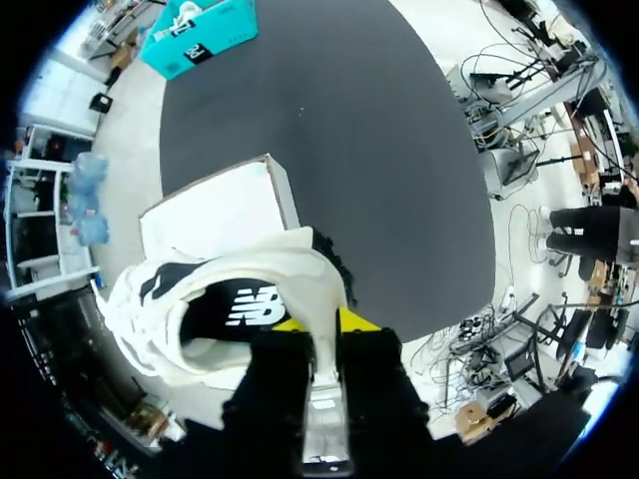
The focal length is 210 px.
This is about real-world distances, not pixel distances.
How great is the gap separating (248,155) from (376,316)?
401 millimetres

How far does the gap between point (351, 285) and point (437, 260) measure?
17.7cm

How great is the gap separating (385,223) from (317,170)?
0.155 m

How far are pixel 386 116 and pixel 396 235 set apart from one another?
231 mm

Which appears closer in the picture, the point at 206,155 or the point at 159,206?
the point at 159,206

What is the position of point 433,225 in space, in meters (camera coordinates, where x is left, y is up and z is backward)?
(-0.210, 0.019, -0.363)

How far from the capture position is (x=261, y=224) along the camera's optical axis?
0.272m

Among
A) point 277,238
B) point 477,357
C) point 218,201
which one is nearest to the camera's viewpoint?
point 277,238

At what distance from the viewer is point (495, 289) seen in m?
1.117

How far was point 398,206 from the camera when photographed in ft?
1.190

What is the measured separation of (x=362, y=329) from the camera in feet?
0.277

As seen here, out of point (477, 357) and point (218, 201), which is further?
point (477, 357)

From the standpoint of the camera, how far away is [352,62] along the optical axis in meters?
0.338

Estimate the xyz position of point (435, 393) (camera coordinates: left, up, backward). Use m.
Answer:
(-0.978, -1.386, -1.246)

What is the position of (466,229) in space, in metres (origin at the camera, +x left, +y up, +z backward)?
(-0.293, 0.013, -0.361)

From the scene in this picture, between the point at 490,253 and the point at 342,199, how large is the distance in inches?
14.08

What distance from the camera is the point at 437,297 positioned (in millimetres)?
375

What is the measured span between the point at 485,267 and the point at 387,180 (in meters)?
0.302

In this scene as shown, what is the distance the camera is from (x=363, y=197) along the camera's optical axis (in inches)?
14.33

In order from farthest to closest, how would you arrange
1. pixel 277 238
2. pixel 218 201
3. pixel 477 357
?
pixel 477 357, pixel 218 201, pixel 277 238

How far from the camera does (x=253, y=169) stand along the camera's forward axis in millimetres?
267

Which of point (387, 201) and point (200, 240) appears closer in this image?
point (200, 240)

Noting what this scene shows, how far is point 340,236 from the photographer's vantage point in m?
0.371
